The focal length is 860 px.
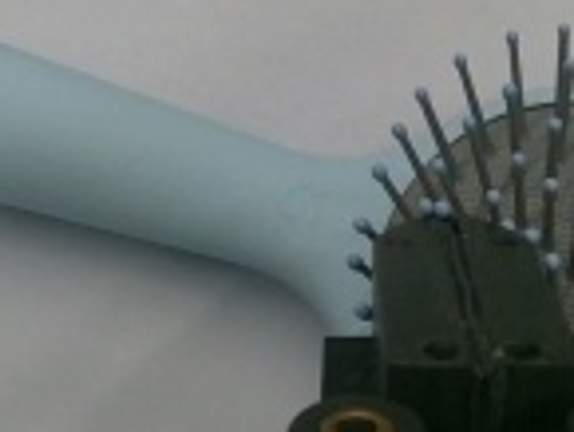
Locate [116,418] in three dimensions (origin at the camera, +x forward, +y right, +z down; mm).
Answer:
(137, -26, 32)

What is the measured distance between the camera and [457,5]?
0.561ft

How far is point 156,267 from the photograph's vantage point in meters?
0.150

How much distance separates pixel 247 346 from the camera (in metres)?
0.140

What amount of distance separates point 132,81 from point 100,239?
34 mm

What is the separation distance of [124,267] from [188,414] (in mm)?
29

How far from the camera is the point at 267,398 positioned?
136 mm

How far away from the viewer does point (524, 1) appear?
0.556 feet

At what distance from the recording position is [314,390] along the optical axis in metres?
0.136

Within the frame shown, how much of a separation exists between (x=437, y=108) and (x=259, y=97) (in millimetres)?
34

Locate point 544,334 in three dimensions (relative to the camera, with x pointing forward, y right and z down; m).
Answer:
(0.081, 0.025, 0.011)

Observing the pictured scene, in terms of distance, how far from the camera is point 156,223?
14.2 cm

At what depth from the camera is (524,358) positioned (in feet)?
0.258

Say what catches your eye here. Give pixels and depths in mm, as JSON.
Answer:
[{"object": "hairbrush", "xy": [112, 156], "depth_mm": 141}]
